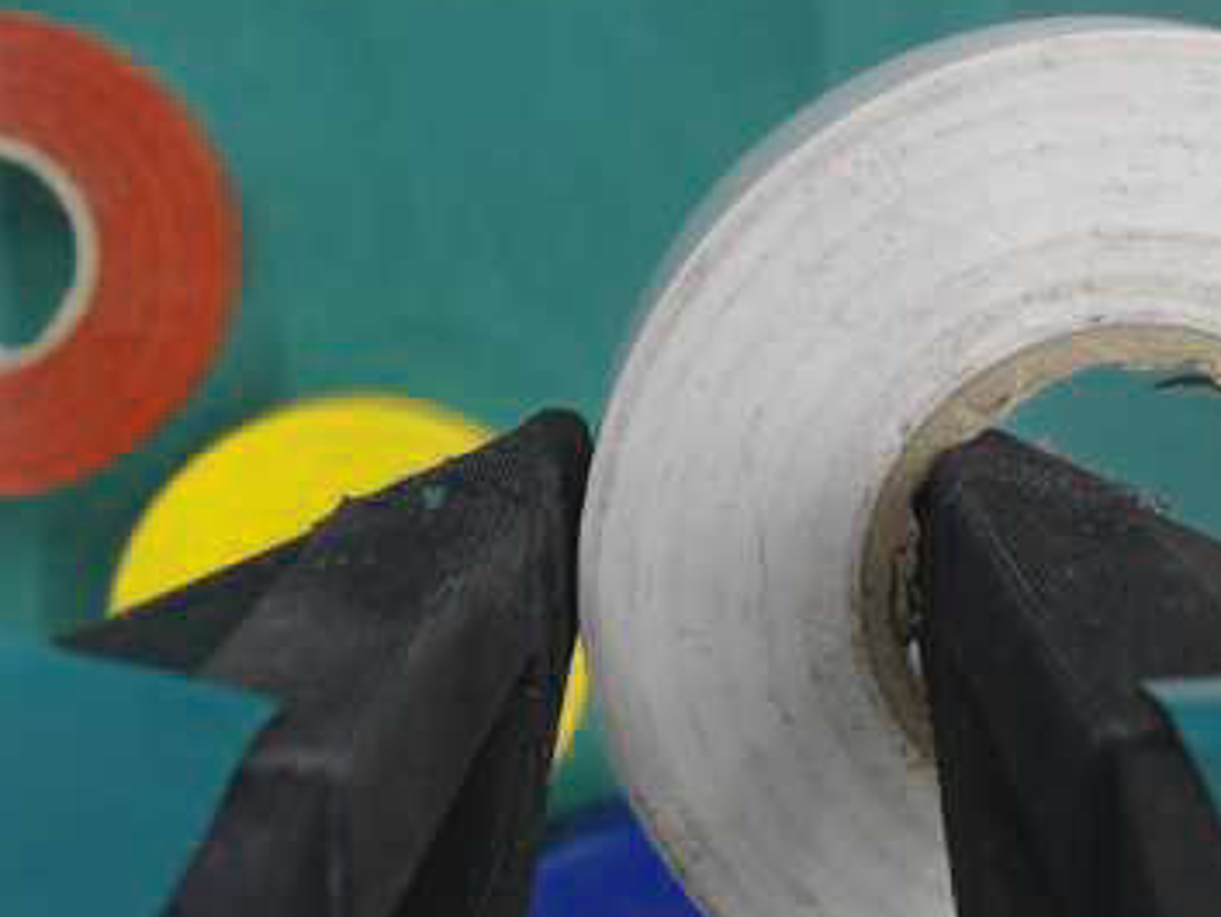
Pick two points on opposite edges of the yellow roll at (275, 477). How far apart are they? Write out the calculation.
True size ≈ 5.3 cm
Edges: (125, 550), (430, 403)
Size in pixels = √((430 − 125)² + (550 − 403)²) = 339 px
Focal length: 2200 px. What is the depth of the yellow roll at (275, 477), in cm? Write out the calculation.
Depth = focal length × true size ÷ size in pixels = 2200 × 5.3 ÷ 339 = 34.4 cm
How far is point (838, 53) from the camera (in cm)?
36.6
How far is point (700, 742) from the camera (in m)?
0.152
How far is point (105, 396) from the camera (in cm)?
34.4
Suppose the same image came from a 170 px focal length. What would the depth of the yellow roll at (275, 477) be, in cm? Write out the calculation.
Depth = focal length × true size ÷ size in pixels = 170 × 5.3 ÷ 339 = 2.7 cm
